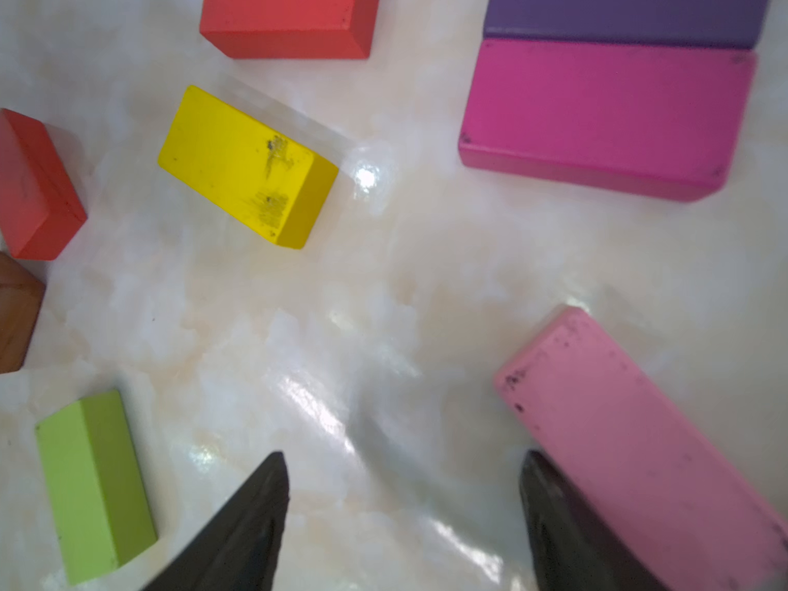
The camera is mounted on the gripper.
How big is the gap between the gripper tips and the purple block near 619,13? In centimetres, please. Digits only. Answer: 12.1
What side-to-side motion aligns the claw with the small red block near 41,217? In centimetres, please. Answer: left by 15.3
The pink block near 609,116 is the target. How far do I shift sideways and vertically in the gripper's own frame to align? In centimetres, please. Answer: right by 4.8, up by 8.3
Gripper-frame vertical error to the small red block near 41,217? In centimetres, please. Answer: up by 4.4
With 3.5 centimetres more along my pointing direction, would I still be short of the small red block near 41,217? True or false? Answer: True.
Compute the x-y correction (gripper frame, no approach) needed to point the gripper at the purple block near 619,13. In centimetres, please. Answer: right by 5.1, up by 10.4
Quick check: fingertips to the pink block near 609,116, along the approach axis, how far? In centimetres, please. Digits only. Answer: 2.7
